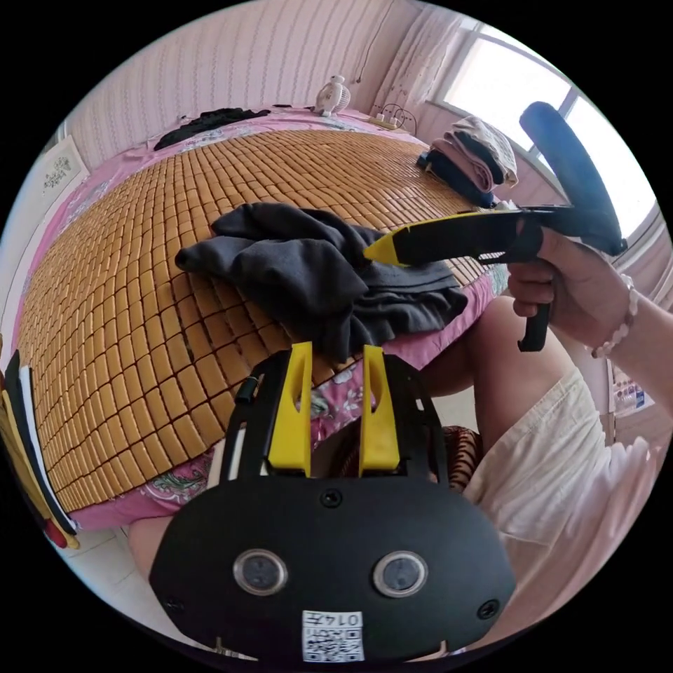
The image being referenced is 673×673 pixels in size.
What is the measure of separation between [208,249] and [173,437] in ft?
0.70

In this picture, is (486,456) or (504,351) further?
(504,351)

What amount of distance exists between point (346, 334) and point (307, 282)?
0.214 feet

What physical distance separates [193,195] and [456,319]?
1.924 feet

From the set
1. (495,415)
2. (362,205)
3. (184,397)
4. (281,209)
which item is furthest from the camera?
(362,205)

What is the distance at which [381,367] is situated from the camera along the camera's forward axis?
0.331 ft

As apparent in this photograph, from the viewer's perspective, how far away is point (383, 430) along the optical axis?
0.07 metres

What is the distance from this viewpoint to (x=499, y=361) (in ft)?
1.00

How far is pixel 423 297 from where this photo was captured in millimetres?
257

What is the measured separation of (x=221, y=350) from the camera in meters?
0.20

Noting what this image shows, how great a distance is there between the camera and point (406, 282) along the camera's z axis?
0.24 metres

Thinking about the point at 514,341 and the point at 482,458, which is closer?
the point at 482,458

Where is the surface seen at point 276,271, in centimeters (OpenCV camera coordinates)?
(-5.9, -6.9, 17.6)

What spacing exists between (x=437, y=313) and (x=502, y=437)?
217 millimetres

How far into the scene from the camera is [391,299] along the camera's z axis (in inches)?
9.27

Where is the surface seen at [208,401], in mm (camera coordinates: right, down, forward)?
(-136, 60, 175)

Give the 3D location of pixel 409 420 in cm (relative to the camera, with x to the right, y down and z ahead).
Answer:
(2.9, 3.2, 7.4)

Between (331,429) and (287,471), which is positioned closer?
(287,471)

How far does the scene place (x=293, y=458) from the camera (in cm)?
6.1

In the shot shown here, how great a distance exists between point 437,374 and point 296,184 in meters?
0.59

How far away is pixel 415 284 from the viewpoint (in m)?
0.25

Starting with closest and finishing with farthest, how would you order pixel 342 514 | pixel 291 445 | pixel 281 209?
1. pixel 342 514
2. pixel 291 445
3. pixel 281 209

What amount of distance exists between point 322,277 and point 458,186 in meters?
0.80
